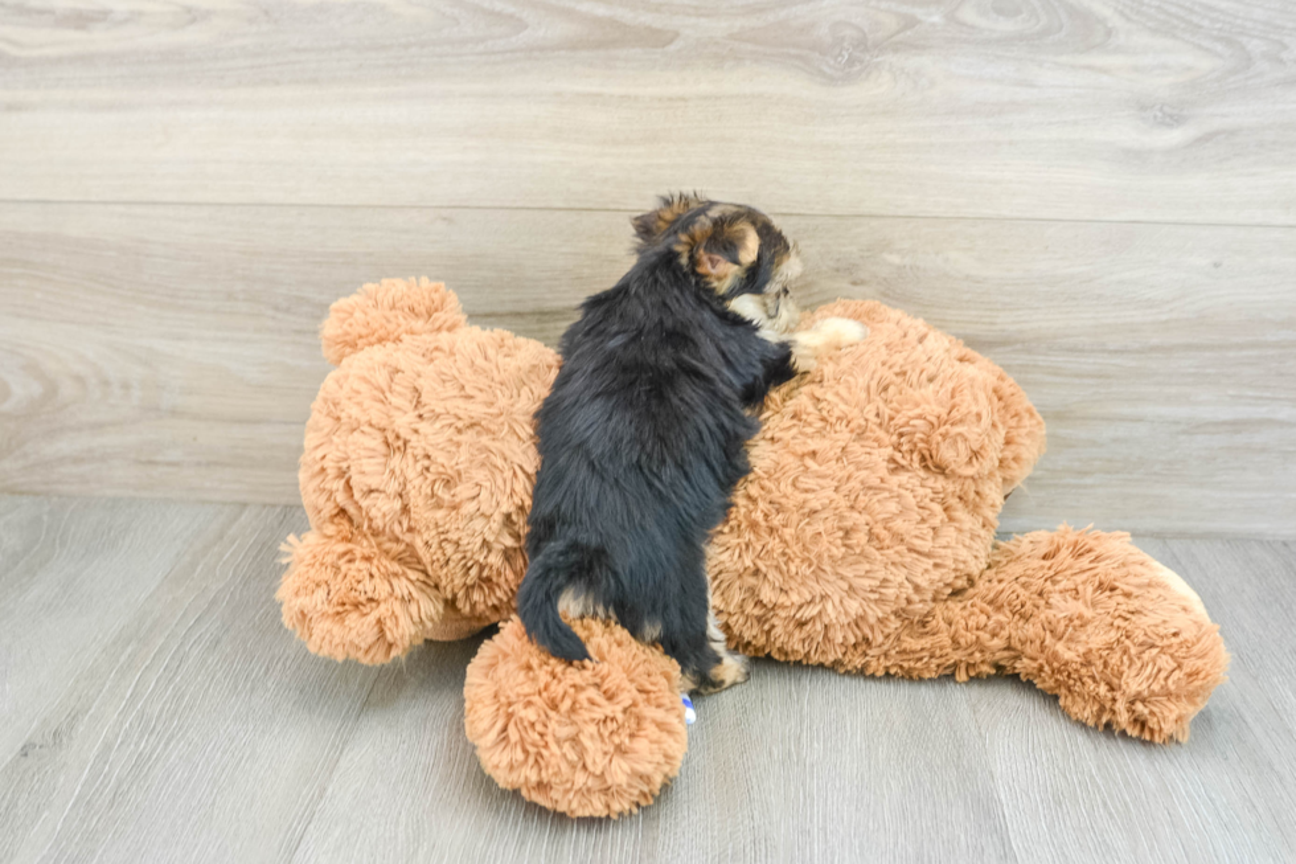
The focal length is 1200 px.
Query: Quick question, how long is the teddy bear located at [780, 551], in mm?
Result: 453 millimetres
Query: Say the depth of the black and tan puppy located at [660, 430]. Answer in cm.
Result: 56.5 centimetres
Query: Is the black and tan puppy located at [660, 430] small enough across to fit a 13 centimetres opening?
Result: yes
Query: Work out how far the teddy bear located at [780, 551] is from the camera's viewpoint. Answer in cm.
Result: 60.2 centimetres
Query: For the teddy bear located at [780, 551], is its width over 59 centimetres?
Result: no
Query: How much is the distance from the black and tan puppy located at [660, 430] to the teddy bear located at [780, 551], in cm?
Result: 9.3 centimetres
